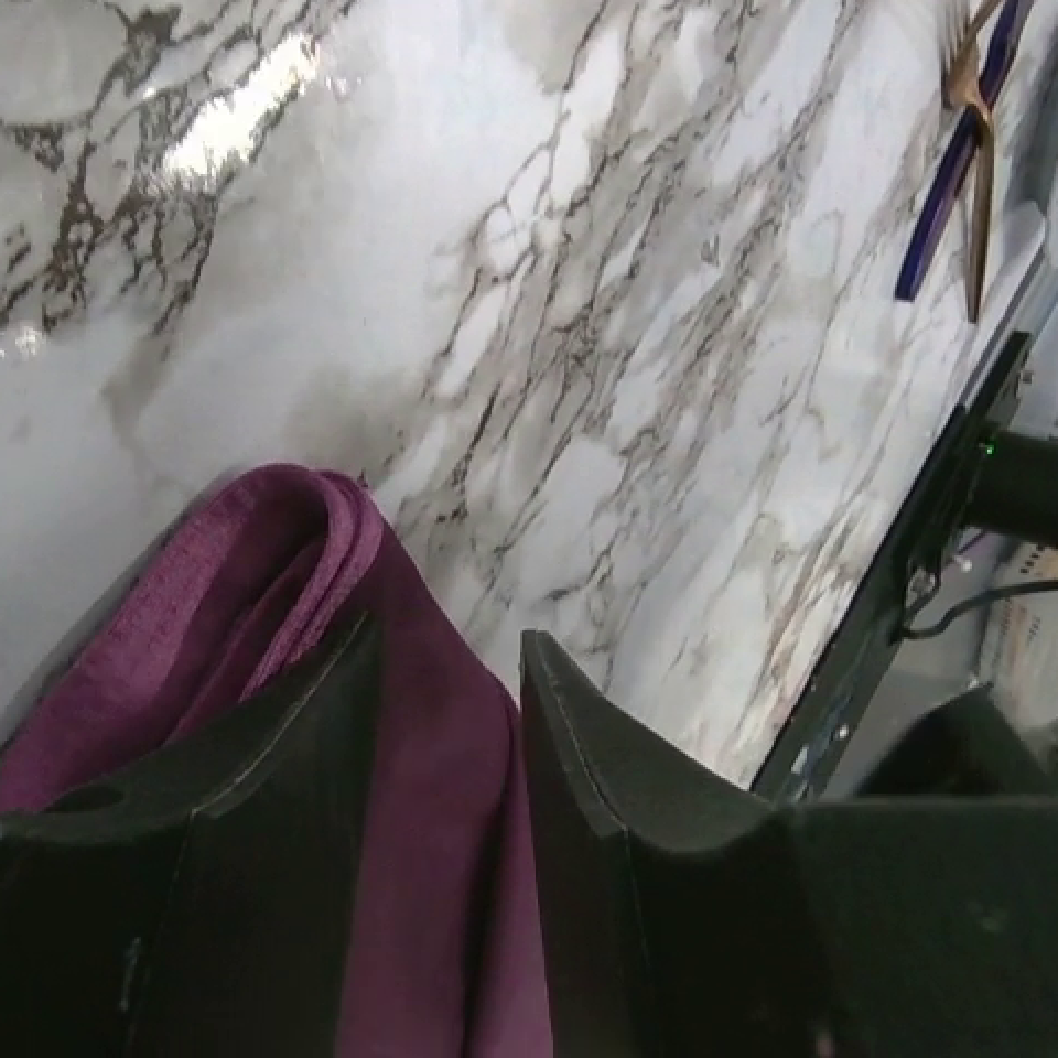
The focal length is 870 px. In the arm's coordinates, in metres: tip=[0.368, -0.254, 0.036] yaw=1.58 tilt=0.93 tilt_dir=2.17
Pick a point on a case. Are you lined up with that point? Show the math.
Case: pixel (422, 882)
Spot straight below the gripper: (392, 628)
Error right in the picture ≈ 0.004 m
Error up in the picture ≈ -0.063 m
Picture right, in the arm's axes = (cos(yaw), sin(yaw)) = (cos(1.58), sin(1.58)) = (-0.009, 1.000)
Picture up, in the arm's axes = (-sin(yaw), cos(yaw)) = (-1.000, -0.009)
Move = error right × picture right + error up × picture up = 0.004 × (-0.009, 1.000) + (-0.063) × (-1.000, -0.009) = (0.063, 0.005) m
Goal = tip + move = (0.368, -0.254) + (0.063, 0.005) = (0.431, -0.249) m
Length of the move = √(0.063² + 0.005²) = 0.063 m
Lined up (within 0.02 m)? 0.063 ≥ 0.02, so no
